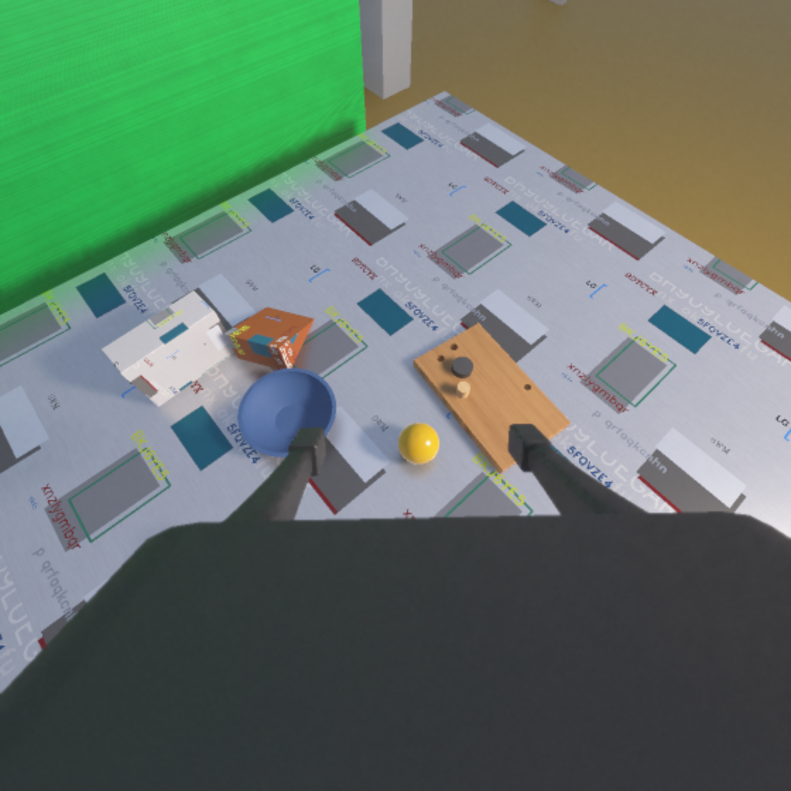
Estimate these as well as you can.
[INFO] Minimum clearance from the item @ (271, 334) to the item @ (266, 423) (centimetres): 1
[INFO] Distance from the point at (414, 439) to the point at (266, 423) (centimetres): 14
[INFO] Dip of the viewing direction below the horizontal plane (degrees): 63
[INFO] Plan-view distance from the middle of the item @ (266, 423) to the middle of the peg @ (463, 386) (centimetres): 16
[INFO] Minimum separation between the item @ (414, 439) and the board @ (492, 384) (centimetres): 3
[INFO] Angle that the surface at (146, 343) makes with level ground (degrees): 0
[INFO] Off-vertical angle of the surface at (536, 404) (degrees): 90
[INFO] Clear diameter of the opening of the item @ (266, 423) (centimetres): 8
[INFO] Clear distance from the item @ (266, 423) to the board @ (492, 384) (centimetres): 8
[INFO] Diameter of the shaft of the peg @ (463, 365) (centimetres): 2
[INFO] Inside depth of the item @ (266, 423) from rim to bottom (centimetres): 2
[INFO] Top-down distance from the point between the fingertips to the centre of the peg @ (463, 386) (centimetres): 13
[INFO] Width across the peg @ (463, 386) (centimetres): 1
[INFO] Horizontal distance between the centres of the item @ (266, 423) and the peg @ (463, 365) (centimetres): 16
